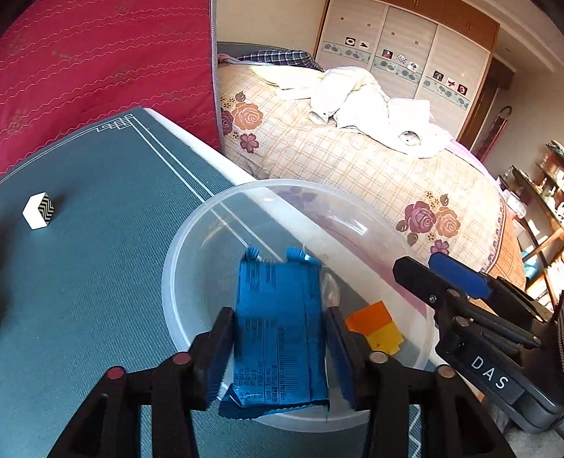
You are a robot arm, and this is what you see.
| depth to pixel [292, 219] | 10.2 inches |
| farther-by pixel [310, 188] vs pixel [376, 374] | 7.5 inches |
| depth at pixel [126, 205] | 8.9 inches |
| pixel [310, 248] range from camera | 9.2 inches |
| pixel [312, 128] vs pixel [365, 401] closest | Pixel [365, 401] |
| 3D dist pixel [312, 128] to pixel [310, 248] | 30.5 inches |
